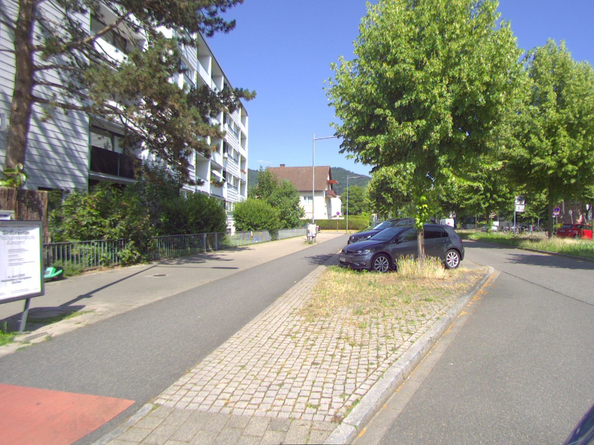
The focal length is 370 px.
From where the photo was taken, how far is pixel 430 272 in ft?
29.2

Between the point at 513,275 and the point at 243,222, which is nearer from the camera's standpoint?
the point at 513,275

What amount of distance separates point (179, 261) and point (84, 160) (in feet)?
27.3

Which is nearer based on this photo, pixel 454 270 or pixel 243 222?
pixel 454 270

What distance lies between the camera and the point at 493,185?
27649 millimetres

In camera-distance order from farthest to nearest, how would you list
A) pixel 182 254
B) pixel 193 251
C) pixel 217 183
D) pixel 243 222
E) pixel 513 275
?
1. pixel 217 183
2. pixel 243 222
3. pixel 193 251
4. pixel 182 254
5. pixel 513 275

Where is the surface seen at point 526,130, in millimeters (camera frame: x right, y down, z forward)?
(11330, -4374, 17631)

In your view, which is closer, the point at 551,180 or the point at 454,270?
the point at 454,270

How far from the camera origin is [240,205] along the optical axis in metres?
25.5

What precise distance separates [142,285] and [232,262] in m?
4.73

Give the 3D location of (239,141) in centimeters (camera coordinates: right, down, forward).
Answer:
(-634, -861, 4084)

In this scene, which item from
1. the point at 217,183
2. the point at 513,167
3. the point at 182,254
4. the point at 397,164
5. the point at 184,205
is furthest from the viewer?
the point at 217,183

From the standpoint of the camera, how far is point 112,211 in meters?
11.1

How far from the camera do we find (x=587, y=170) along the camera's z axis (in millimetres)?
16270

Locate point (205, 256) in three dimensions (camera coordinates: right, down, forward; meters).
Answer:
(-3.48, 1.24, 14.27)

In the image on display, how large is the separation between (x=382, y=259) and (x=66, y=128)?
1416 centimetres

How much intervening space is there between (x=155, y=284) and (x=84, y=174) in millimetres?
11470

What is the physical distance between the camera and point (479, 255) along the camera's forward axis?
1570cm

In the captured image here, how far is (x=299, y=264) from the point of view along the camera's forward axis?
12.1 metres

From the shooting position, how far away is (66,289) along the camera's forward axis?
7241mm

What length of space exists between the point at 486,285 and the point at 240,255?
9.23 m

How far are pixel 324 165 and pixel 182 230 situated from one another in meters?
54.7

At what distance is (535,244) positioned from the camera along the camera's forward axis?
1804 centimetres
